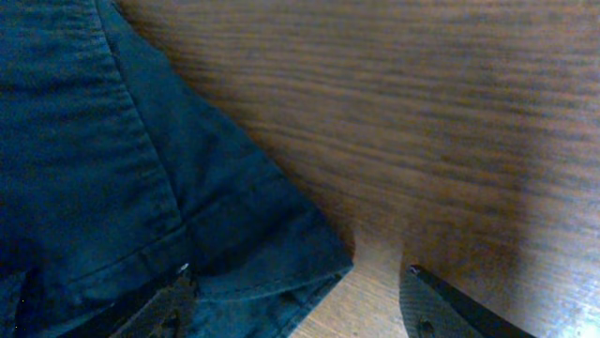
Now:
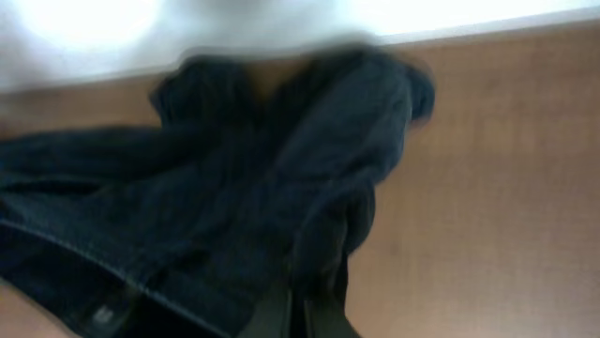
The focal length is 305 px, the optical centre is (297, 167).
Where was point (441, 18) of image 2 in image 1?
out of view
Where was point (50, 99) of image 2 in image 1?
out of view
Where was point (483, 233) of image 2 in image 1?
out of view
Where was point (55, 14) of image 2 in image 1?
out of view
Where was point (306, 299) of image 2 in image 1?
on the gripper
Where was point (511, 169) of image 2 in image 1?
out of view
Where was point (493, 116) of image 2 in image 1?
out of view
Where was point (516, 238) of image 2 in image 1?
out of view
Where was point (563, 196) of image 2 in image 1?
out of view
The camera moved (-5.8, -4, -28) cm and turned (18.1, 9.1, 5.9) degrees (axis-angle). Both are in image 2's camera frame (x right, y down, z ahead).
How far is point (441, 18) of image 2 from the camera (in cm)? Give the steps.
Same point in image 1: out of view, so can't triangulate
Depth ≈ 35.0 cm
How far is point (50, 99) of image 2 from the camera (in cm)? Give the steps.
Same point in image 1: out of view, so can't triangulate
Depth ≈ 63.6 cm
